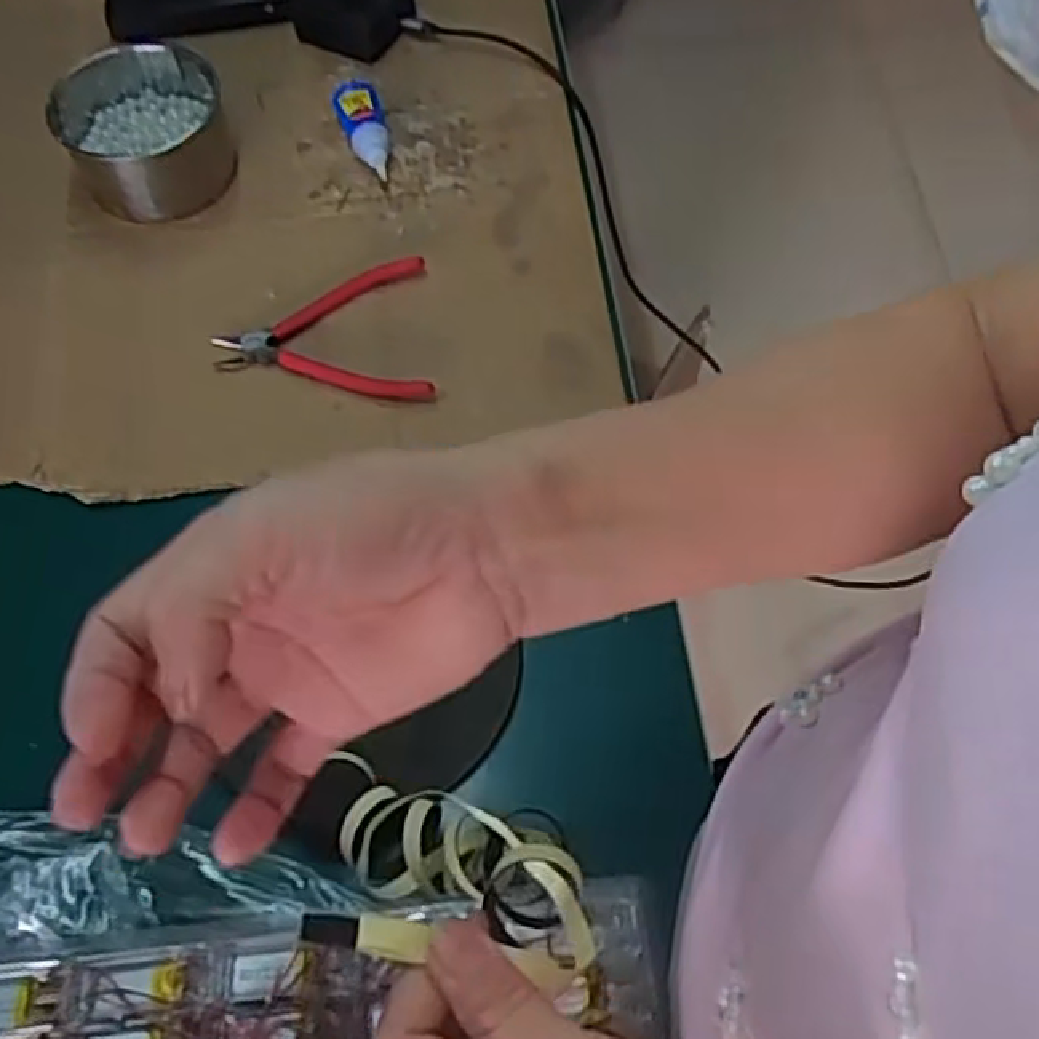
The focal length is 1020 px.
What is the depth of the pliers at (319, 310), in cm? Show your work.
Opposite edges: (215, 366), (424, 260)
True size across the view ≈ 16.0 cm
Size in the image = sqrt((424 - 215)^2 + (366 - 260)^2) = 234 px
Depth = focal length * true size / size in the image = 1020 * 16.0 / 234 = 69.7 cm
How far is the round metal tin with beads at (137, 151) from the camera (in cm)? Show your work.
Opposite edges: (50, 132), (230, 132)
True size across the view ≈ 14.1 cm
Size in the image = 230 - 50 = 180 px
Depth = focal length * true size / size in the image = 1020 * 14.1 / 180 = 79.9 cm
